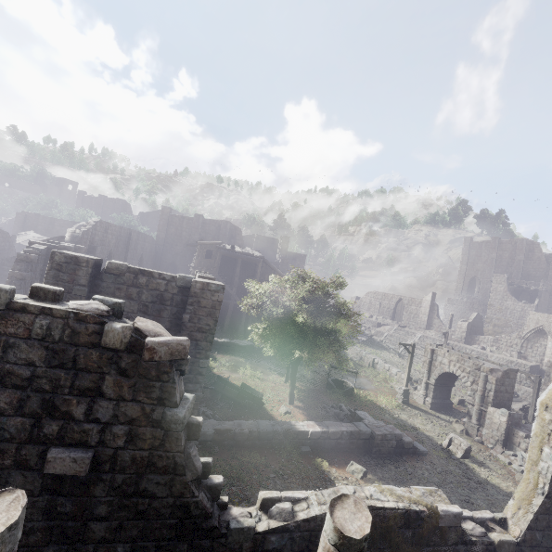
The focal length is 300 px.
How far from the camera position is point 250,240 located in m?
56.1

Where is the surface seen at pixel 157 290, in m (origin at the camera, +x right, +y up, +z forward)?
(-4.55, -0.57, 11.55)

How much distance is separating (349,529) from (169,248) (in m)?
46.2

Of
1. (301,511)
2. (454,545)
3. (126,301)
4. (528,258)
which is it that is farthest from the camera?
(528,258)

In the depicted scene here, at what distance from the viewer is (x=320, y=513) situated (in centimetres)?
638

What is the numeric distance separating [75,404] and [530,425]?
87.4 ft

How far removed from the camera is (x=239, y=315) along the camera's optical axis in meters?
34.5

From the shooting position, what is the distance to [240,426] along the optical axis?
43.2ft

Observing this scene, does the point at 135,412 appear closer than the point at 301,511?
Yes

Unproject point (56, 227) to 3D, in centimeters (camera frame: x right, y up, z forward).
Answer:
(-3258, 717, 4480)

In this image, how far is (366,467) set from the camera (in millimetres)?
13642

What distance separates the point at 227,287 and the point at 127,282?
67.9ft

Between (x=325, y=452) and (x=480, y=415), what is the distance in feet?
43.1

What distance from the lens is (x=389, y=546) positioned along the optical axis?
6760 millimetres

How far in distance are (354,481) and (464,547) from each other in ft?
18.2

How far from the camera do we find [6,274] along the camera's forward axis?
25.7m

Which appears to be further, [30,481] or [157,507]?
[157,507]

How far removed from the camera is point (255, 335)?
57.7 feet

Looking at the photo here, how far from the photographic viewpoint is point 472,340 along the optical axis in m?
39.6

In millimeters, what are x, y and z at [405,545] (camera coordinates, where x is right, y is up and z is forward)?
(2969, -6134, 6856)

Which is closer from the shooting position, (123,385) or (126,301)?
(123,385)

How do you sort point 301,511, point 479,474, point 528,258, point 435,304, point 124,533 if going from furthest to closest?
1. point 528,258
2. point 435,304
3. point 479,474
4. point 301,511
5. point 124,533

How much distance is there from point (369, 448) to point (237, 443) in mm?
6669
